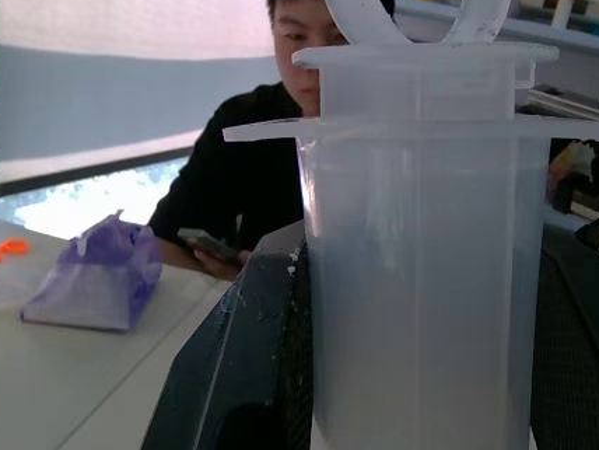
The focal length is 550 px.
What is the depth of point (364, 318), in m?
0.079
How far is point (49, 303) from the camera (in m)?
0.511
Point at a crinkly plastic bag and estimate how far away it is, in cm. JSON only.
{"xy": [102, 279], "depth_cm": 52.1}
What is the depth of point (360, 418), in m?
0.083
